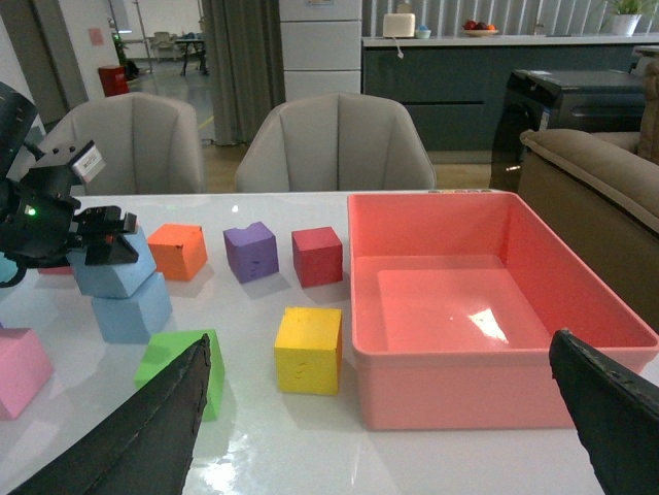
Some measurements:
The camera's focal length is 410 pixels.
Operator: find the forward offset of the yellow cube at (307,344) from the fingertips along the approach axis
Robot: approx. 21.6 centimeters
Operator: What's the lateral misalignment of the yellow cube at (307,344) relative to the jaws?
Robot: 3.0 centimeters left
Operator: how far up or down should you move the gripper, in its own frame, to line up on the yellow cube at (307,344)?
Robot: 20.0 centimeters down
